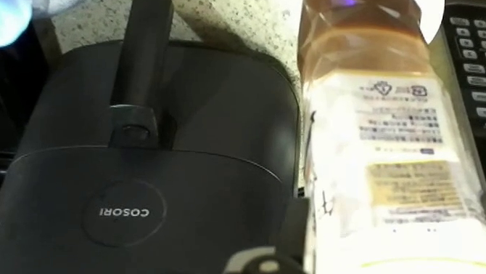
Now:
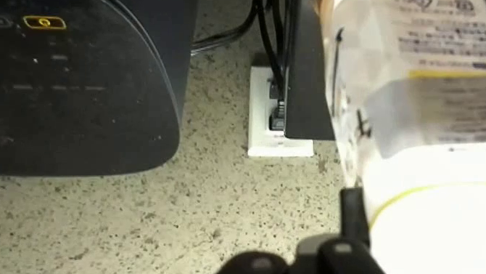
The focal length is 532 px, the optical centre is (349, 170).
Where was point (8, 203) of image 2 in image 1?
out of view
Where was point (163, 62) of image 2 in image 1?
out of view
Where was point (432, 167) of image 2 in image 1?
moved
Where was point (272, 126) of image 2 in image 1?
out of view
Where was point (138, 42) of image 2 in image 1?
out of view
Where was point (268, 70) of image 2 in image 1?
out of view
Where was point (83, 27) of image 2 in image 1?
out of view
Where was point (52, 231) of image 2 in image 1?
out of view
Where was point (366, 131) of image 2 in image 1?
moved
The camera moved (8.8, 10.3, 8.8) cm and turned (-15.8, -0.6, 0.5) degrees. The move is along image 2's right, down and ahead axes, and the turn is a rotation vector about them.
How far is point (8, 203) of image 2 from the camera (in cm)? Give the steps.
Same point in image 1: out of view, so can't triangulate
Depth ≈ 51.2 cm
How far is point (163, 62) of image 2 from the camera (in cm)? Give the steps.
Same point in image 1: out of view, so can't triangulate
Depth ≈ 38.3 cm
